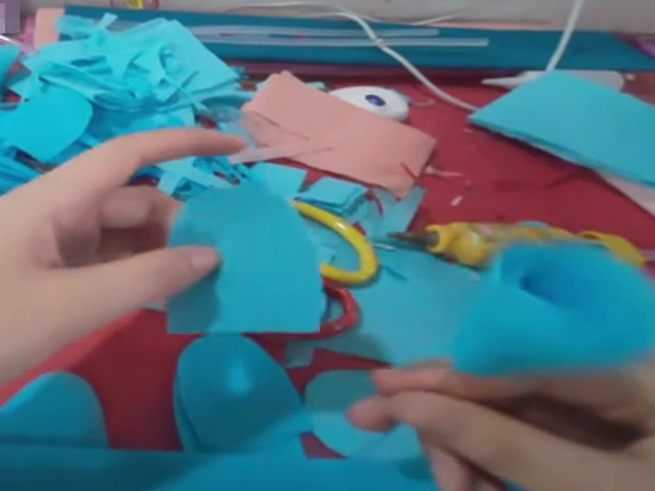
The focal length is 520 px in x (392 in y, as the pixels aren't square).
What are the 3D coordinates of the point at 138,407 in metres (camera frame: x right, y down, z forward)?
(-0.073, 0.083, 0.210)

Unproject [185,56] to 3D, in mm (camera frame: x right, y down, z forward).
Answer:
(-92, -171, 330)

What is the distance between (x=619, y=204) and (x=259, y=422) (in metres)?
0.298

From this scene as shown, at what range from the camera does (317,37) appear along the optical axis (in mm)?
416

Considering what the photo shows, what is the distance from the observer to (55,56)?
29.3 centimetres

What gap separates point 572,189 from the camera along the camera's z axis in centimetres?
39.6

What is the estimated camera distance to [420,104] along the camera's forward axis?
42.9 centimetres

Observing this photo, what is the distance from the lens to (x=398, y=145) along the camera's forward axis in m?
0.355

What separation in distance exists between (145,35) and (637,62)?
45.6 centimetres

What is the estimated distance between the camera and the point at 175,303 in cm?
15.1

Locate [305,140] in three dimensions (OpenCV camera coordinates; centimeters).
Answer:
(-1.3, -8.9, 33.7)

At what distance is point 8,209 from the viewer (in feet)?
0.377

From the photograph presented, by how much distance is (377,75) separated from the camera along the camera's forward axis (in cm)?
43.5

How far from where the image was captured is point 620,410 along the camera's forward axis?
6.41 inches
